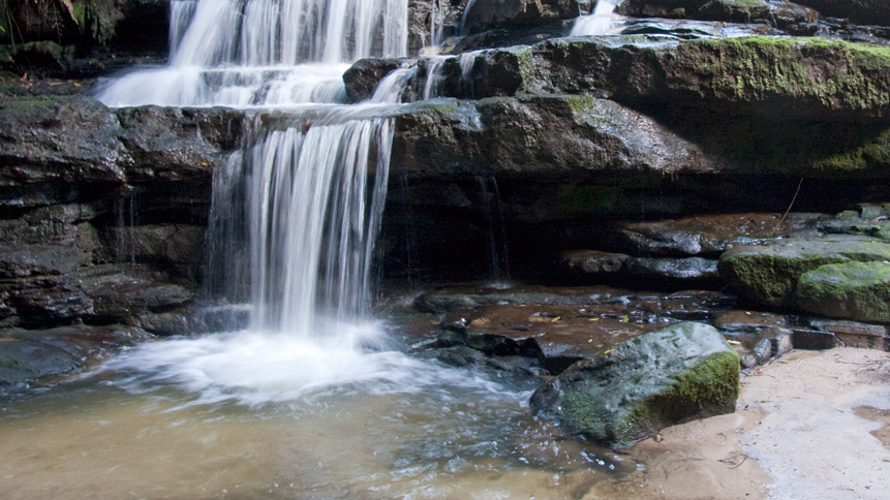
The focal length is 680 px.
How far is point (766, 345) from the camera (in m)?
4.305
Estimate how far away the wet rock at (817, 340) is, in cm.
438.3
